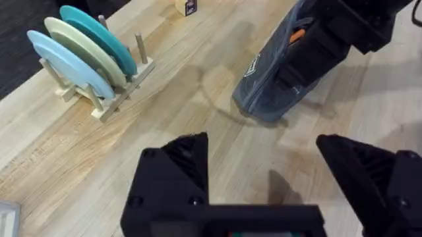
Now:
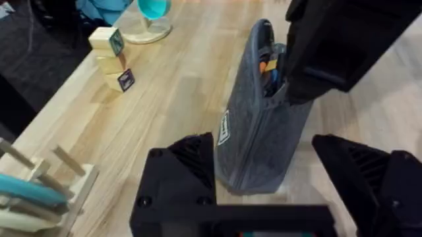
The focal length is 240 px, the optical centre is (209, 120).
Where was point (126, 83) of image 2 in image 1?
[190, 10]
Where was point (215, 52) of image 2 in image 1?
[269, 9]
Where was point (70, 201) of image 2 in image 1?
[134, 77]
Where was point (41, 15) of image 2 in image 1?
out of view
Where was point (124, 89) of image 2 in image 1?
[186, 14]
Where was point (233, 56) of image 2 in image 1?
[283, 17]
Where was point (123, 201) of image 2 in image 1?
[167, 91]
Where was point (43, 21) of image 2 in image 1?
out of view
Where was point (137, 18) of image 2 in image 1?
out of view
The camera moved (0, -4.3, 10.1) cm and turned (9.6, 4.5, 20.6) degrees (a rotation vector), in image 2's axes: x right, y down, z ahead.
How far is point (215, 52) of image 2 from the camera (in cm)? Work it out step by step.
Match in image 1: (269, 9)
Lens distortion: small
Corrected for the turn = (269, 9) rotated by (-9.6, -4.5, -20.6) degrees = (214, 45)
Disparity in y = 45 − 52 = -7 px, too small to triangulate
Estimated depth ≈ 43.0 cm
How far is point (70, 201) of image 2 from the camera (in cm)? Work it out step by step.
Match in image 1: (134, 77)
Lens distortion: small
Corrected for the turn = (134, 77) rotated by (-9.6, -4.5, -20.6) degrees = (110, 149)
Disparity in y = 149 − 201 = -52 px
Pixels from centre = 149 − 120 = 29 px
Depth = (focal length × move down − pixels from centre × move ahead) / disparity = (240 × (-4.3) − 29 × 10.1) / (-52) = (-1032 − 292.9) / (-52) = -1324.9 / (-52) = 25.5 cm
